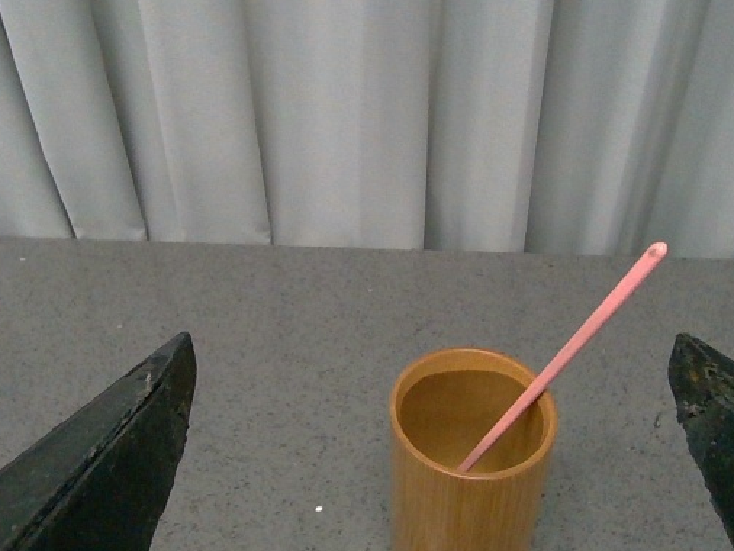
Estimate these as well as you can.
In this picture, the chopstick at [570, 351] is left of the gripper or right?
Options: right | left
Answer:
right
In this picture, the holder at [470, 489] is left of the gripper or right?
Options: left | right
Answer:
right
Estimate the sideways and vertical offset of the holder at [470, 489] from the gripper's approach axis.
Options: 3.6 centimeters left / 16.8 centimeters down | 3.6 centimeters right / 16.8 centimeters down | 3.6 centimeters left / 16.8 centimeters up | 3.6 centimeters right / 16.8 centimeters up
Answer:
3.6 centimeters right / 16.8 centimeters down
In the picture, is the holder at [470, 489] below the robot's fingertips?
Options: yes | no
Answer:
yes
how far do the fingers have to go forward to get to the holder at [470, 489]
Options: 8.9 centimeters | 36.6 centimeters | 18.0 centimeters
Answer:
8.9 centimeters
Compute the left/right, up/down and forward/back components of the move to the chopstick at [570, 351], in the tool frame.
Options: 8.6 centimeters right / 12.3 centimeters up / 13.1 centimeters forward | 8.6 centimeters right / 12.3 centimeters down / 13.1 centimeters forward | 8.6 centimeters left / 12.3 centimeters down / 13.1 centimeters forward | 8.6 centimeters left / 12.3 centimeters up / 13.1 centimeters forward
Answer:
8.6 centimeters right / 12.3 centimeters down / 13.1 centimeters forward
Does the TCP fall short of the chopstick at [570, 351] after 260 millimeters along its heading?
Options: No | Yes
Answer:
No
